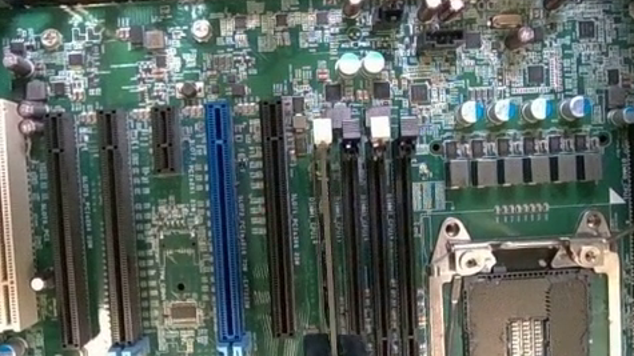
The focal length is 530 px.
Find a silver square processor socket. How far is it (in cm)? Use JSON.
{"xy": [522, 336], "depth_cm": 20.8}
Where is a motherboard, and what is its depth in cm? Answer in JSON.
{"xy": [175, 242], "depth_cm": 20.8}
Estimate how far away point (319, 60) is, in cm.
20.5
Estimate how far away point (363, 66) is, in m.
0.20
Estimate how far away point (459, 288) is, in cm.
20.7
